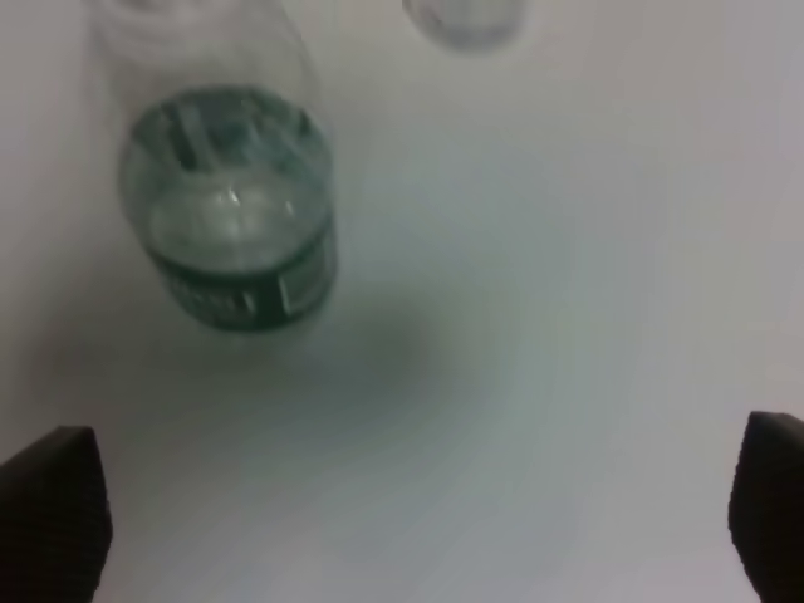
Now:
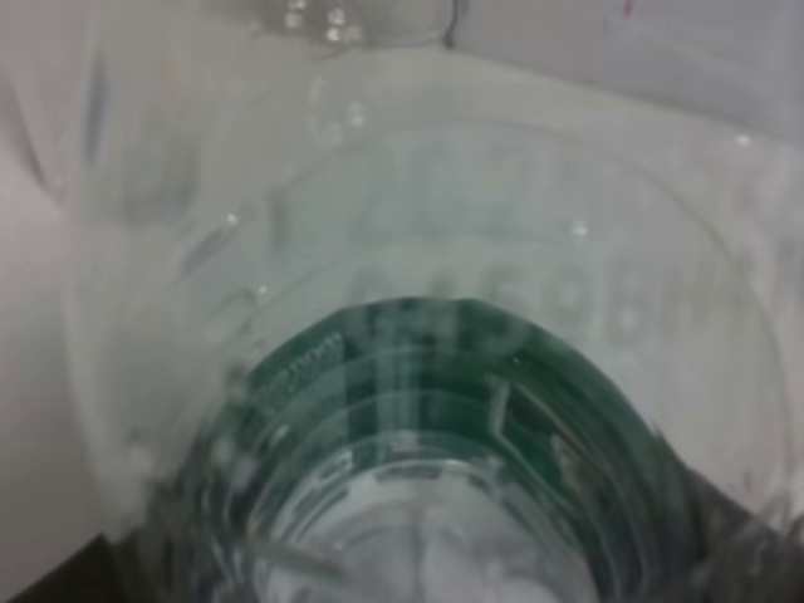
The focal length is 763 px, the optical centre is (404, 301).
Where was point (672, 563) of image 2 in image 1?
on the gripper
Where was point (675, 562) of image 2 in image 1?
on the gripper
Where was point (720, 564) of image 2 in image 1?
on the gripper
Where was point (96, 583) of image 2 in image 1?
on the gripper
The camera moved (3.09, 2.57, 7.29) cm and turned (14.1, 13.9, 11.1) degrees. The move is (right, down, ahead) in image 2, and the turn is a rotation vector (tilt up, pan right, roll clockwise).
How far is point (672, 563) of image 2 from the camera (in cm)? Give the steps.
Same point in image 1: it moves with the camera, so can't triangulate
Depth ≈ 11.5 cm
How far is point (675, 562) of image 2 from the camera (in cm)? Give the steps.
Same point in image 1: it moves with the camera, so can't triangulate
Depth ≈ 11.4 cm
